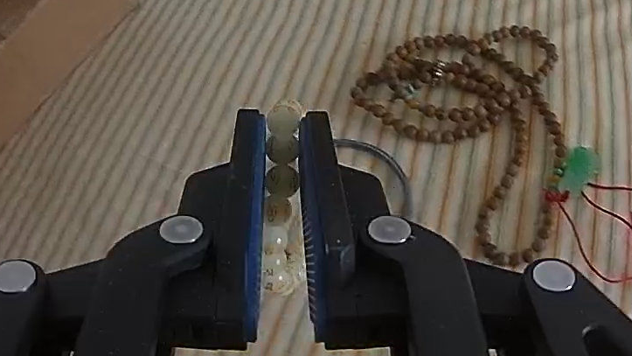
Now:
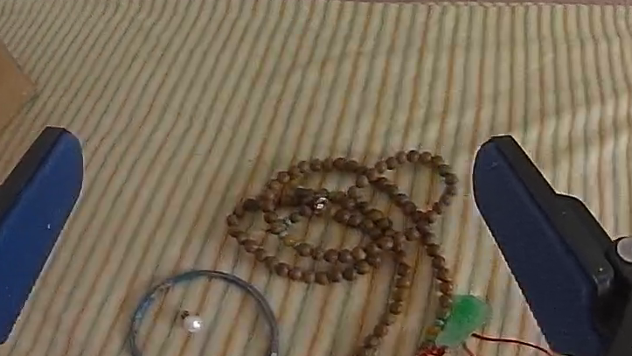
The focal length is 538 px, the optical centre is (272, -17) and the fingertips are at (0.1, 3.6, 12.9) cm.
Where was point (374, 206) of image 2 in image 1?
[487, 72]
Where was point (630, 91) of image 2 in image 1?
out of view
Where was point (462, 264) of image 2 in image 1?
[570, 121]
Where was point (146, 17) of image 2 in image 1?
out of view
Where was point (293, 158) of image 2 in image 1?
[406, 37]
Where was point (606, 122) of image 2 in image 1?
out of view
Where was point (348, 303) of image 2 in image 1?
[473, 160]
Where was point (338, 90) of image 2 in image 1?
out of view
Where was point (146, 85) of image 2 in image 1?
out of view
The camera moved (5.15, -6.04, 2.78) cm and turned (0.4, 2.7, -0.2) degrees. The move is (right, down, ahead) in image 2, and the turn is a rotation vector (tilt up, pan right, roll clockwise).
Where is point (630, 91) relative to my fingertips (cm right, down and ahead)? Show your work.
Same point in image 1: out of view, so can't triangulate
Estimated depth ≈ 26.3 cm
Right of the camera ≈ 21.3 cm
Down from the camera ≈ 6.4 cm
From the fingertips = (right, down, depth) - fingertips = (21.3, 6.4, 26.3) - (0.1, 3.6, 12.9) = (21.2, 2.8, 13.4) cm
If I closed now, would that point be between the fingertips? no
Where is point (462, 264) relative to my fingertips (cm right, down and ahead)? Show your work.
Same point in image 1: (570, 121)
Lens distortion: too large to triangulate
Estimated depth ≈ 21.8 cm
Right of the camera ≈ 9.0 cm
Down from the camera ≈ 13.3 cm
From the fingertips = (right, down, depth) - fingertips = (9.0, 13.3, 21.8) - (0.1, 3.6, 12.9) = (8.9, 9.7, 8.9) cm
If I closed now, would that point be between the fingertips? no
